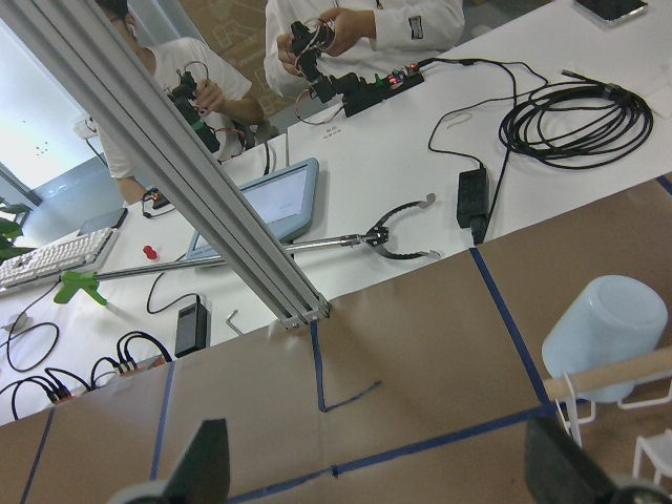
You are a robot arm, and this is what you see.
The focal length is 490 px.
camera to the surface at (630, 328) distance pls
Measure in inches. A rough figure will do. Return JSON. Answer: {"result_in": 13}
Give me the range from the camera to the surface at (282, 188). Measure in inches. A rough figure will do. Return JSON. Answer: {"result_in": 40}
depth from camera for the surface at (120, 340)
Measure in inches. A rough figure will do. Return JSON. Answer: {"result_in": 35}
Need depth of the surface at (335, 179) from the camera. Measure in inches. A rough figure will do. Return JSON. Answer: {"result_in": 40}
Give me the range from the camera to the surface at (459, 53). Measure in inches. A rough figure will do. Return JSON. Answer: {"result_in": 44}
In this picture, how far from the camera is the surface at (519, 371) in inches? A rough figure will do. Return JSON. Answer: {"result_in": 20}
I want to know how far the surface at (282, 188) is from the surface at (520, 479). Measure in inches. A rough figure will do. Return JSON. Answer: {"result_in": 28}
How far off is the surface at (520, 479) from whoever took this picture in inches? A rough figure will do. Return JSON. Answer: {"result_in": 18}
